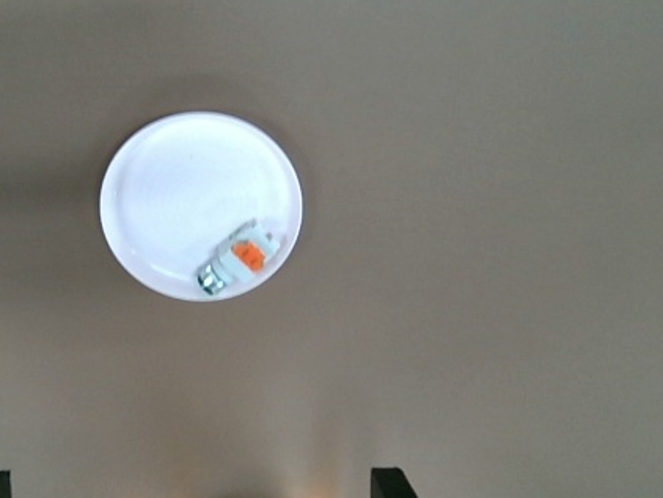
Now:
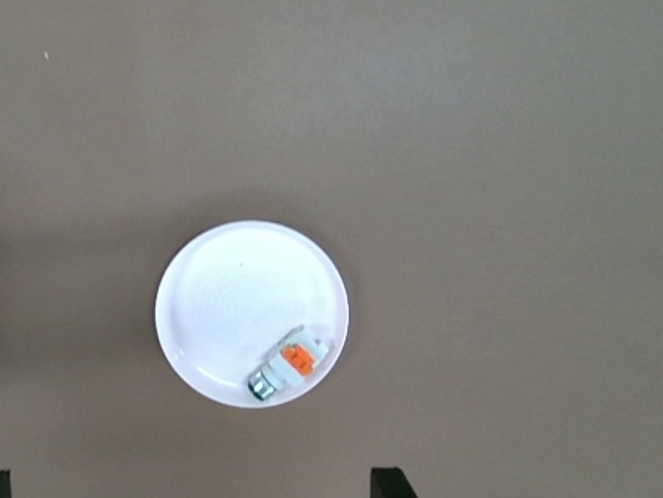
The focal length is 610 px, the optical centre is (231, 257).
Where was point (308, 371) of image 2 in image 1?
[259, 267]
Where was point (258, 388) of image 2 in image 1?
[208, 283]
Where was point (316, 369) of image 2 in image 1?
[267, 265]
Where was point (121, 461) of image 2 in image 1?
[71, 349]
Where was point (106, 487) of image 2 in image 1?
[57, 373]
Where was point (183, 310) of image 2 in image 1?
[129, 206]
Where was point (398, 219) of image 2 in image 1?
[359, 110]
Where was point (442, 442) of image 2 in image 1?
[386, 329]
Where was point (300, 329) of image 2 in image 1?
[252, 224]
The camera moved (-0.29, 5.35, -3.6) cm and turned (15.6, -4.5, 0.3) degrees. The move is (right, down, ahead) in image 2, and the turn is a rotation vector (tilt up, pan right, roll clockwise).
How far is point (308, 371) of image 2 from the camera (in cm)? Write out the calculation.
In image 1: (259, 267)
Lens distortion: small
Corrected for the turn = (259, 267) rotated by (-15.6, 4.5, -0.3) degrees = (310, 439)
Disparity in y = 439 - 371 = 68 px
Pixels from centre = 439 - 257 = 182 px
Depth = (focal length · move down - pixels from centre · move ahead) / disparity = (610 · 5.35 - 182 · (-3.6)) / 68 = (3263.5 - (-655.2)) / 68 = 3918.7 / 68 = 57.6 cm
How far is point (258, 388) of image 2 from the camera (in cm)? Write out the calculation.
In image 1: (208, 283)
Lens distortion: small
Corrected for the turn = (208, 283) rotated by (-15.6, 4.5, -0.3) degrees = (257, 456)
Disparity in y = 456 - 388 = 68 px
Pixels from centre = 456 - 257 = 199 px
Depth = (focal length · move down - pixels from centre · move ahead) / disparity = (610 · 5.35 - 199 · (-3.6)) / 68 = (3263.5 - (-716.4)) / 68 = 3979.9 / 68 = 58.5 cm
